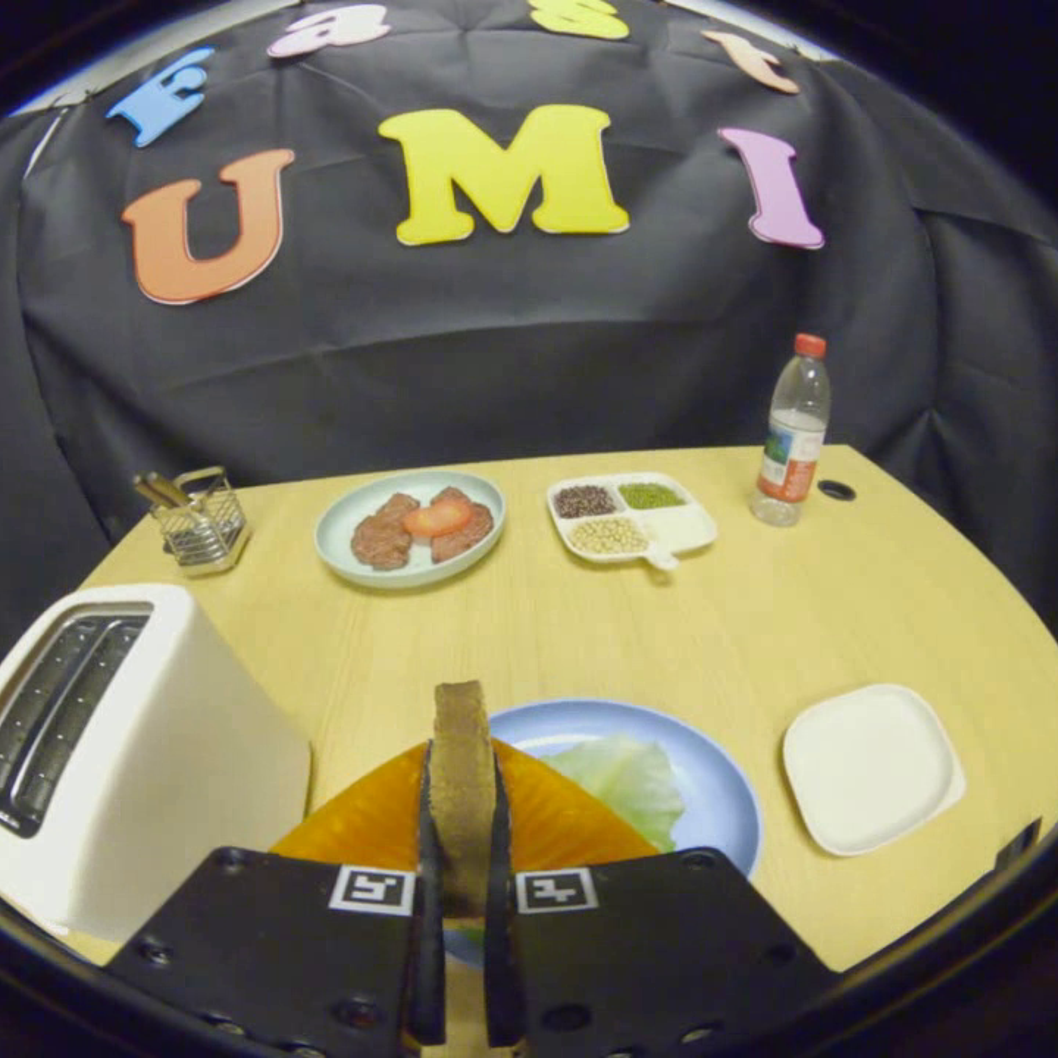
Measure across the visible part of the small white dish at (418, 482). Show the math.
Actual span: about 20.1 cm
Edge pixels: (316, 545), (505, 514)
Span in pixels = sqrt((505 - 316)^2 + (545 - 514)^2) = 192 px
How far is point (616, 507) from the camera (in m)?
0.50
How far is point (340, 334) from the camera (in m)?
0.64
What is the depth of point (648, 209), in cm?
52.6
